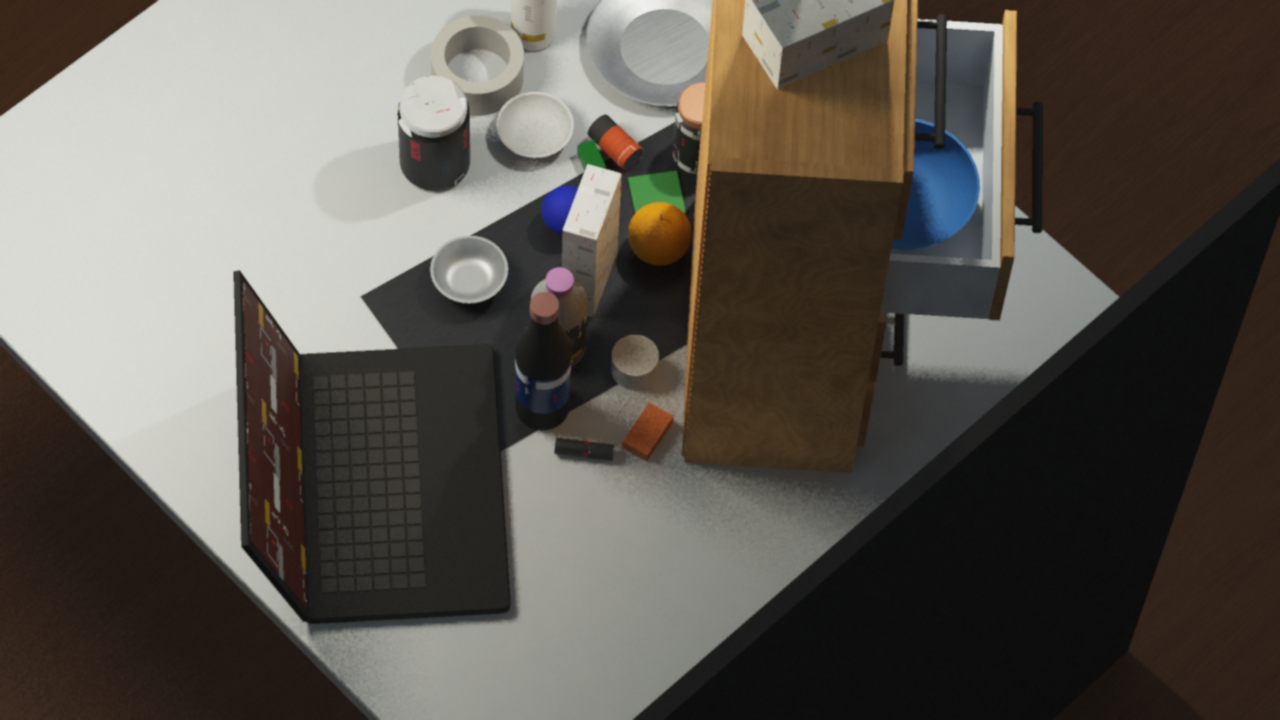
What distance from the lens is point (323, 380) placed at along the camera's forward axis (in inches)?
166.71

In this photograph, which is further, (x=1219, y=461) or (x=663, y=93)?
(x=1219, y=461)

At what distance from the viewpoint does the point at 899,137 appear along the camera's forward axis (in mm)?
3698

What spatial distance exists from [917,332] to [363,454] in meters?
0.637

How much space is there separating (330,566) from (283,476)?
11.3 cm

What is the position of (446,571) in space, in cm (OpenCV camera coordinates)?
(-20.8, 22.8, 413.0)

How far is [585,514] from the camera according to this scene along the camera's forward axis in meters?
4.182

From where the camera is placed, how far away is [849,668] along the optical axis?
156.01 inches

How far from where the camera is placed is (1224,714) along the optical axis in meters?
4.908

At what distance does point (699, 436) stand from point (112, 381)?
2.151 ft

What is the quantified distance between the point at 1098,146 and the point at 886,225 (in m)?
1.622

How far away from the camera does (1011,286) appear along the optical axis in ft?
14.224

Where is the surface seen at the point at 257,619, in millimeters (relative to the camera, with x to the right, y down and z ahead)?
(-491, 333, 4930)

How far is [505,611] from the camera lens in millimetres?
4116

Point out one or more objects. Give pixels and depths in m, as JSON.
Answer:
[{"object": "battery", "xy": [615, 142], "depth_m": 4.371}, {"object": "laptop", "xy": [369, 475], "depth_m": 4.182}]

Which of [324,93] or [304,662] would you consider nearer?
[324,93]

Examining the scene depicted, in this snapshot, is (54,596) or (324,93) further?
(54,596)

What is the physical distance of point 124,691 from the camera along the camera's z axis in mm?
4876
